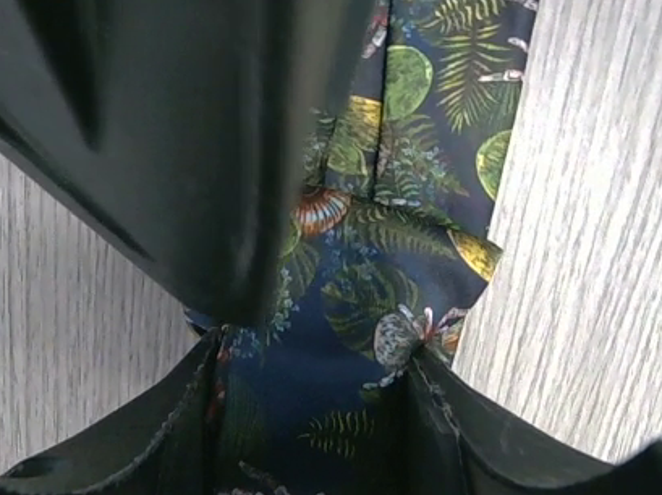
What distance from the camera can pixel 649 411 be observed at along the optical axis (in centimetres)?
16.6

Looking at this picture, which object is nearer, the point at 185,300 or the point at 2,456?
the point at 185,300

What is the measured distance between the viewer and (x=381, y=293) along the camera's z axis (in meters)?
0.121

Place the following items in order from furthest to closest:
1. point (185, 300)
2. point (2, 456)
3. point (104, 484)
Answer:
1. point (2, 456)
2. point (185, 300)
3. point (104, 484)

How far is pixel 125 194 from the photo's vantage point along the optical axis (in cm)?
7.4

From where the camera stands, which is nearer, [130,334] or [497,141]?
[497,141]

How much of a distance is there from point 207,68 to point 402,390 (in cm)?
7.9

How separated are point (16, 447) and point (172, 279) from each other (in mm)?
112

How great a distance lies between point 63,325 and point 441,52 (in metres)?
0.110

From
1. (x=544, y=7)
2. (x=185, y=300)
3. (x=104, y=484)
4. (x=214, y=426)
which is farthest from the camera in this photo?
(x=544, y=7)

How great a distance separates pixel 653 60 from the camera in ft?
0.468

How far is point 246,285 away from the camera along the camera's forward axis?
0.267ft

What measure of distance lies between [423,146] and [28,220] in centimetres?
9.4

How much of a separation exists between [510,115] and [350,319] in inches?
2.12

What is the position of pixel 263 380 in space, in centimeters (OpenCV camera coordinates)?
(-1.3, 2.5, 11.9)

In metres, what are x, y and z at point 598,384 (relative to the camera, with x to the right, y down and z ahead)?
(0.069, 0.036, 0.164)

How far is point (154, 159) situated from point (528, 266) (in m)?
0.111

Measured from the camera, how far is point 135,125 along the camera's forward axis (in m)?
0.065

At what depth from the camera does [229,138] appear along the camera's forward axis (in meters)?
0.061

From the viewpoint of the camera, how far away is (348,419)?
119mm

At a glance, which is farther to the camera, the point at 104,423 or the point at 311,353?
the point at 311,353

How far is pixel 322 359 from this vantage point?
0.392 ft

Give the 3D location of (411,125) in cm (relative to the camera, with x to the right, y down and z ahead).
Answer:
(1.6, -2.4, 12.7)
